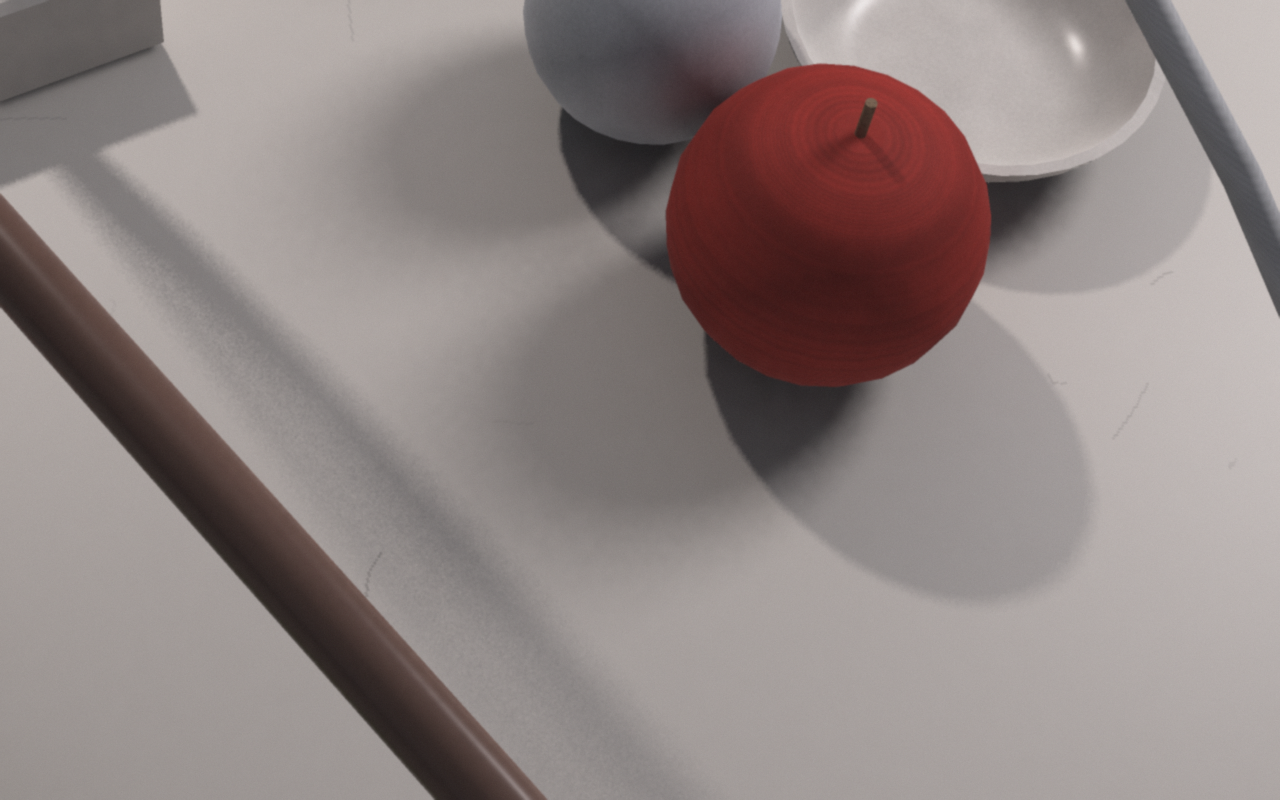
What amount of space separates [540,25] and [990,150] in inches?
4.68

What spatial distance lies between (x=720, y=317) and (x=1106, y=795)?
0.13m

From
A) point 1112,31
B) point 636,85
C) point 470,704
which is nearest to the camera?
point 470,704

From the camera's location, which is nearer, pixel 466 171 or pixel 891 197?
pixel 891 197

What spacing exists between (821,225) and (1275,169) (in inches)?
6.46

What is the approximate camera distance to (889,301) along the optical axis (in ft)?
1.42

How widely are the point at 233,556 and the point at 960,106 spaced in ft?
1.15

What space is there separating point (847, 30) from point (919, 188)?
0.360ft

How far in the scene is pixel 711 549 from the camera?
454mm

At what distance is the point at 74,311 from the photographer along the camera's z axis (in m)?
0.22

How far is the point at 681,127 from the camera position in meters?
0.48

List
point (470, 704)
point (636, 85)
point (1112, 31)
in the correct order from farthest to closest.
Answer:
1. point (1112, 31)
2. point (636, 85)
3. point (470, 704)

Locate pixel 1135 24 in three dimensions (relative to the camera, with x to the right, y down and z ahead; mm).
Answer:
(124, -94, 526)

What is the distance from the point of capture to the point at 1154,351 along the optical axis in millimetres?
497

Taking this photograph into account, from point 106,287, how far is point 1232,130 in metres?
0.31

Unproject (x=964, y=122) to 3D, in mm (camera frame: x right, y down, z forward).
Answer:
(81, -69, 521)

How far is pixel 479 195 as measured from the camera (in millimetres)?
494

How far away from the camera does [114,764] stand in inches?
16.20

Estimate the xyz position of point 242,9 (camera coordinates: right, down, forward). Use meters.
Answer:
(-0.098, -0.096, 0.514)

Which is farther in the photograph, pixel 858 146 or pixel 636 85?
pixel 636 85

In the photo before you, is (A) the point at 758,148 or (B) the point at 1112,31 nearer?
(A) the point at 758,148

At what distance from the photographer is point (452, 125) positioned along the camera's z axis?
1.653ft

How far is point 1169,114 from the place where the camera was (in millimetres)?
537
